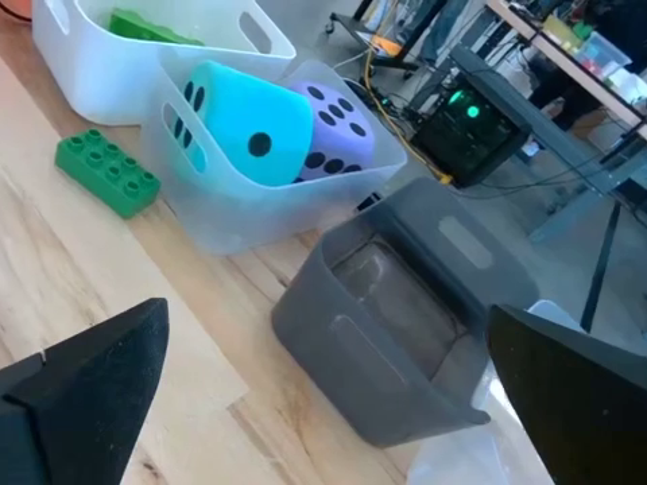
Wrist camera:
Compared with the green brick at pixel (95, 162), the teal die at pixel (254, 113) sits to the right in the photo.
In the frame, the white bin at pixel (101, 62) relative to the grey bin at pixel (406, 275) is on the left.
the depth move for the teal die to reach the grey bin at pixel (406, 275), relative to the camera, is farther
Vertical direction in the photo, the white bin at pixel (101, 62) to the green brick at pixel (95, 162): down.
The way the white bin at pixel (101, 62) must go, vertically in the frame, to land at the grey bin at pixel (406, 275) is down.
